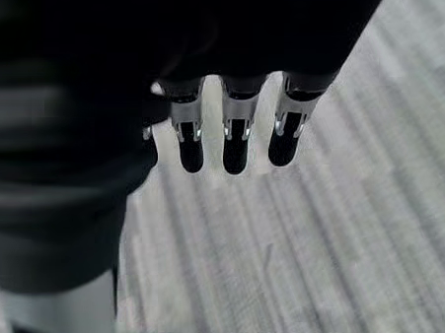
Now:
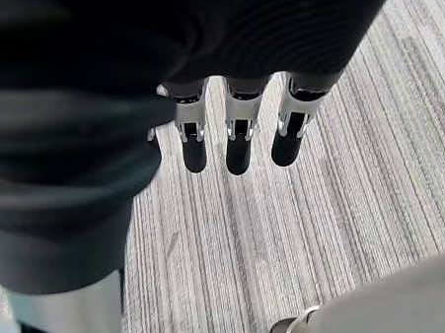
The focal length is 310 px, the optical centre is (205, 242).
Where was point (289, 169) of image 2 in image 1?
[364, 182]
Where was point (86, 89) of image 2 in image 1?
on the gripper
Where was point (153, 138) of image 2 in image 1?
on the gripper
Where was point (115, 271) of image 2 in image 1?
on the gripper
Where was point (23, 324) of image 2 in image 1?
on the gripper
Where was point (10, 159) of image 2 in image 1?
on the gripper
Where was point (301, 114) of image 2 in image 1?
on the gripper
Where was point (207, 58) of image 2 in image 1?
on the gripper
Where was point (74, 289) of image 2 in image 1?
on the gripper
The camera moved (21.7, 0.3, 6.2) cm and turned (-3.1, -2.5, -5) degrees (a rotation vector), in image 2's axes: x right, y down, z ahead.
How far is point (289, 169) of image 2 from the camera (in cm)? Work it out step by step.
Match in image 1: (364, 182)
Lens distortion: small
With the camera's turn undone = (364, 182) rotated by (3.1, 2.5, 5) degrees = (389, 178)
Shift in x = 389 − 289 = 100 px
Pixels from centre = 389 − 205 = 184 px
Depth = (focal length × move right − pixels from centre × move ahead) / shift = (310 × 21.7 − 184 × 6.2) / 100 = (6727 − 1140.8) / 100 = 5586.2 / 100 = 55.9 cm
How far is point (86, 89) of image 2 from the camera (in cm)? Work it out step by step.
Match in image 1: it moves with the camera, so can't triangulate
Estimated depth ≈ 4.8 cm
